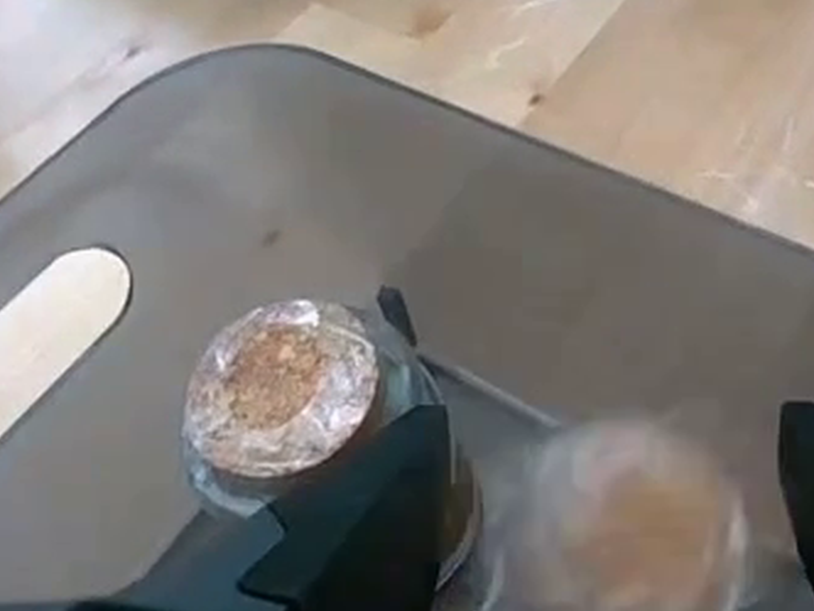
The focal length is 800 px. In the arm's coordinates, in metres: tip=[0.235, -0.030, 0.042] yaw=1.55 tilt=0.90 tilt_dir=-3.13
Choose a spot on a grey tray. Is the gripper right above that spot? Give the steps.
Grey tray: pixel (547, 175)
Where the gripper would land: (593, 556)
Gap right in the image: about -0.008 m
Gap up in the image: about 0.102 m
Image right, in the arm's axes = (cos(yaw), sin(yaw)) = (cos(1.55), sin(1.55)) = (0.021, 1.000)
Image up, in the arm's axes = (-sin(yaw), cos(yaw)) = (-1.000, 0.021)
Move = gap right * image right + gap up * image up = -0.008 * (0.021, 1.000) + 0.102 * (-1.000, 0.021) = (-0.102, -0.006) m
Goal = tip + move = (0.235, -0.030) + (-0.102, -0.006) = (0.133, -0.036) m
Distance to move = sqrt((-0.102)^2 + (-0.006)^2) = 0.102 m
Lined up (within 0.02 m)? 0.102 >= 0.02, so no
